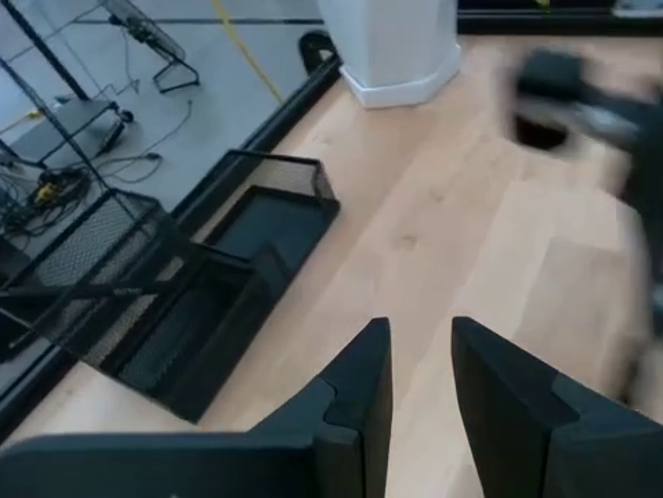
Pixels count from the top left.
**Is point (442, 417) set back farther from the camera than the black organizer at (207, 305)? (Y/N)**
N

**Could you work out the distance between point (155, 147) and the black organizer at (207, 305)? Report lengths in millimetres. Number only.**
2298

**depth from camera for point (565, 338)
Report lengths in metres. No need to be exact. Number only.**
0.26

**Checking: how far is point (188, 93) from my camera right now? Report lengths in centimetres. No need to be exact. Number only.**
274

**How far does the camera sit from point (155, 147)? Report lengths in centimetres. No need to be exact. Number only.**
242

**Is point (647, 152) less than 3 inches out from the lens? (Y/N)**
N

